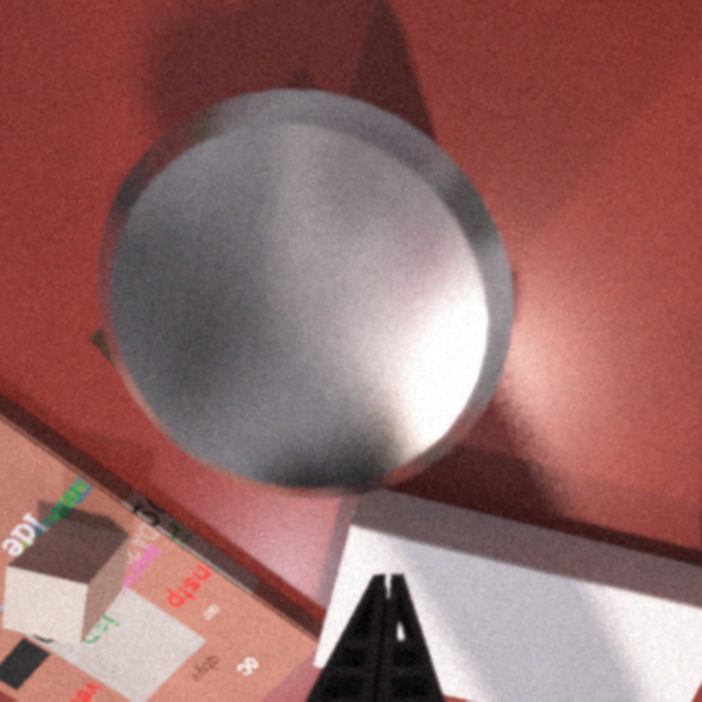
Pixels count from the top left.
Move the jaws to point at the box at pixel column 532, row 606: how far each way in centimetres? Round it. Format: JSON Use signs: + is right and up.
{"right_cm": 5, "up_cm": -5}

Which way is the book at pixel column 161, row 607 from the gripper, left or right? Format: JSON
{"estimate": "left"}

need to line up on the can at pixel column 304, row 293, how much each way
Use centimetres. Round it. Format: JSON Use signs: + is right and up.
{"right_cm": 0, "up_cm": 9}

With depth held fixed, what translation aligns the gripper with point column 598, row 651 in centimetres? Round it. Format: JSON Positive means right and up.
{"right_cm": 8, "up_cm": -7}

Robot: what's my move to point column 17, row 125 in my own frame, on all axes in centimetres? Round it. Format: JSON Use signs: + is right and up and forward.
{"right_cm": -13, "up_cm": 12, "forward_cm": 8}

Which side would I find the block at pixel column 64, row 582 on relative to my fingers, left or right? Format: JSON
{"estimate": "left"}

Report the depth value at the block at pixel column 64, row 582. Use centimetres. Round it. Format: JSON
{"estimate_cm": 19}

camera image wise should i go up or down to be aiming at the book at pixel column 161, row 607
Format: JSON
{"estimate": "down"}

